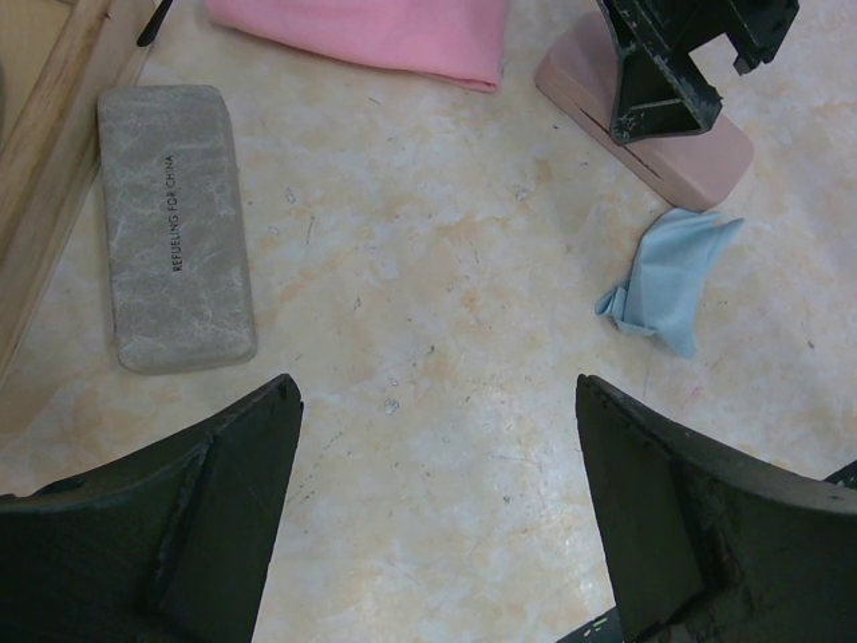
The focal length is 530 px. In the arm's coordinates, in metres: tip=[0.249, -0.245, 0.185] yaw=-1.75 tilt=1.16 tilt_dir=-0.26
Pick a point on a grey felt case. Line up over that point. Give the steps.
Grey felt case: pixel (180, 275)
Where the gripper would land: (386, 432)
Offset right in the image ~ -0.114 m
Offset up in the image ~ 0.076 m
Image right, in the arm's axes = (cos(yaw), sin(yaw)) = (cos(-1.75), sin(-1.75)) = (-0.178, -0.984)
Image up, in the arm's axes = (-sin(yaw), cos(yaw)) = (0.984, -0.178)
Move = offset right * image right + offset up * image up = -0.114 * (-0.178, -0.984) + 0.076 * (0.984, -0.178) = (0.095, 0.099) m
New position = tip + move = (0.249, -0.245) + (0.095, 0.099) = (0.344, -0.146) m
Distance to move = sqrt(0.095**2 + 0.099**2) = 0.137 m
Already lined up (within 0.02 m)? 0.137 >= 0.02, so no
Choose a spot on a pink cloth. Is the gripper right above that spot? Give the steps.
Pink cloth: pixel (447, 40)
Where the gripper would land: (386, 432)
Offset right in the image ~ 0.030 m
Offset up in the image ~ 0.259 m
Image right, in the arm's axes = (cos(yaw), sin(yaw)) = (cos(-1.75), sin(-1.75)) = (-0.178, -0.984)
Image up, in the arm's axes = (-sin(yaw), cos(yaw)) = (0.984, -0.178)
Move = offset right * image right + offset up * image up = 0.030 * (-0.178, -0.984) + 0.259 * (0.984, -0.178) = (0.250, -0.076) m
New position = tip + move = (0.249, -0.245) + (0.250, -0.076) = (0.499, -0.321) m
Distance to move = sqrt(0.250**2 + (-0.076)**2) = 0.261 m
Lined up (within 0.02 m)? 0.261 >= 0.02, so no
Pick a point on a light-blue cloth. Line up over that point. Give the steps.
Light-blue cloth: pixel (679, 248)
Where the gripper would land: (386, 432)
Offset right in the image ~ 0.202 m
Offset up in the image ~ 0.130 m
Image right, in the arm's axes = (cos(yaw), sin(yaw)) = (cos(-1.75), sin(-1.75)) = (-0.178, -0.984)
Image up, in the arm's axes = (-sin(yaw), cos(yaw)) = (0.984, -0.178)
Move = offset right * image right + offset up * image up = 0.202 * (-0.178, -0.984) + 0.130 * (0.984, -0.178) = (0.092, -0.222) m
New position = tip + move = (0.249, -0.245) + (0.092, -0.222) = (0.341, -0.467) m
Distance to move = sqrt(0.092**2 + (-0.222)**2) = 0.240 m
Already lined up (within 0.02 m)? 0.240 >= 0.02, so no
